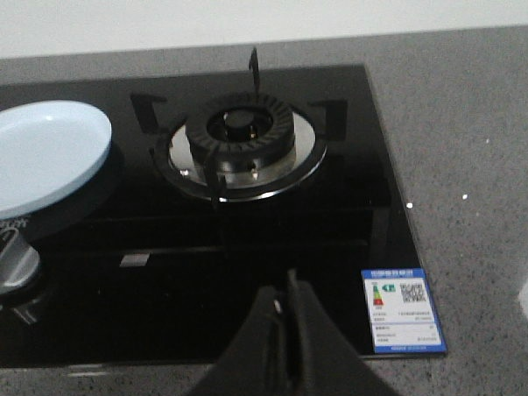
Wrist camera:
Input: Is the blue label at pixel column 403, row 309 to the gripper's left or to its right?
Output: I'm going with right.
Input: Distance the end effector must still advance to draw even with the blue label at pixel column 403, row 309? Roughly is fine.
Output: 16 centimeters ahead.
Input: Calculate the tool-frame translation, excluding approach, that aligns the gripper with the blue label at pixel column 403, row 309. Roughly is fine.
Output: It's 8 centimeters right and 11 centimeters down in the gripper's frame.
